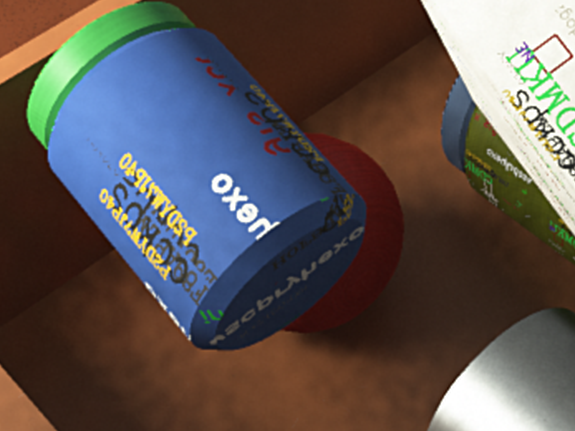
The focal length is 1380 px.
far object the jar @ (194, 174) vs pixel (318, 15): pixel (318, 15)
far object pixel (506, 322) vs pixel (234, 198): pixel (506, 322)
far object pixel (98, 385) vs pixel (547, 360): pixel (98, 385)
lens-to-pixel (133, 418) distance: 56.9 centimeters
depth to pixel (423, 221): 61.3 centimeters
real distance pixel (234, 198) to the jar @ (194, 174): 1.6 centimeters
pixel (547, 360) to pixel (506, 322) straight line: 11.1 centimeters
